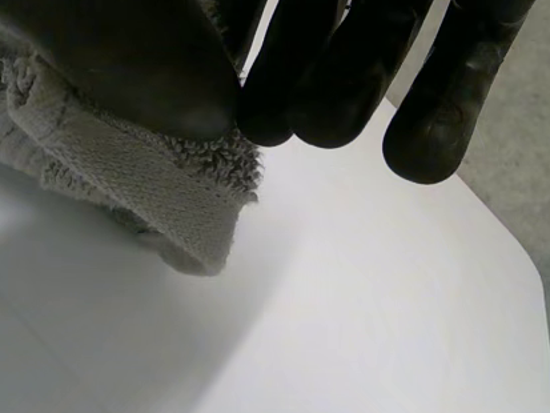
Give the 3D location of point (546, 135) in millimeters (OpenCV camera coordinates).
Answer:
(308, -81, 599)

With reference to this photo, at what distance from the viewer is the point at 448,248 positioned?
1.556ft

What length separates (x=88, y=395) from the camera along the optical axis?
0.583 feet

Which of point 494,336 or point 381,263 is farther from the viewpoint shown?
point 494,336

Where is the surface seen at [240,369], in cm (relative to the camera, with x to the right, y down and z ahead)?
(-1.5, 7.1, 23.0)

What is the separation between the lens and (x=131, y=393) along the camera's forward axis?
189 millimetres

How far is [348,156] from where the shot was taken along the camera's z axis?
17.46 inches

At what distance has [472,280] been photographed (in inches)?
18.50

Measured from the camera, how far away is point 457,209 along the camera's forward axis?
0.56 meters

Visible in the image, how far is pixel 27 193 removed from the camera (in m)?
0.21

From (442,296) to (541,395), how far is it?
12.7 cm

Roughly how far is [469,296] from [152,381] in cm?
32.4

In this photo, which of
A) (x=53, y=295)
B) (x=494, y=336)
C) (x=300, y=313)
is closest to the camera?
(x=53, y=295)

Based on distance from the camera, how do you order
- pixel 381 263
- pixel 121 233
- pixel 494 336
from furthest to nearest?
pixel 494 336, pixel 381 263, pixel 121 233

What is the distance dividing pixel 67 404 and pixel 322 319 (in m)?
0.15

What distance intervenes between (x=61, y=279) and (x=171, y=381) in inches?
2.25

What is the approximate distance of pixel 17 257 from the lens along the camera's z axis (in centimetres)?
18.9

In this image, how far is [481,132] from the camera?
625 mm

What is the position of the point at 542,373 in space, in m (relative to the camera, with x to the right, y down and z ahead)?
(0.233, 0.145, 0.466)

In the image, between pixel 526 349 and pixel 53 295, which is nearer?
pixel 53 295

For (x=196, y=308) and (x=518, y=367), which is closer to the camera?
(x=196, y=308)

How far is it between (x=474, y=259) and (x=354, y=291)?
228mm
